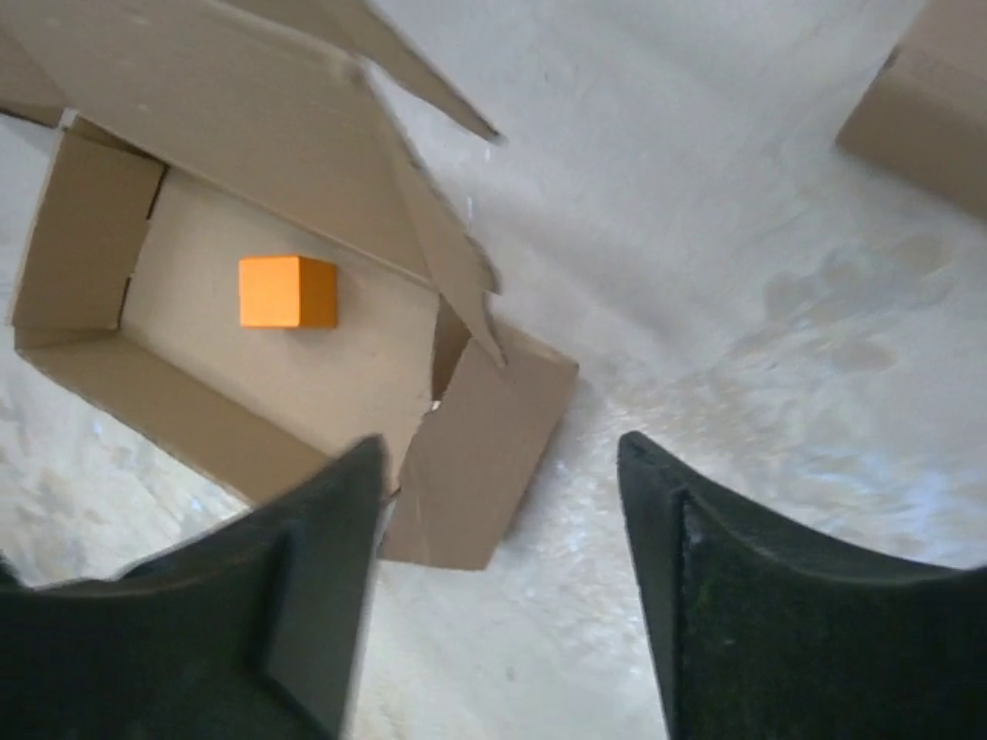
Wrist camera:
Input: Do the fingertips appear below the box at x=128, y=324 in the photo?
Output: yes
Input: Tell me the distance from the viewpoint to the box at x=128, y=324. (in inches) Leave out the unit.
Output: 12.0
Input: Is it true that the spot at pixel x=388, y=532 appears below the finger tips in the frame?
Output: yes
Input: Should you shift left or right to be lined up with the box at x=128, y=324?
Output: left
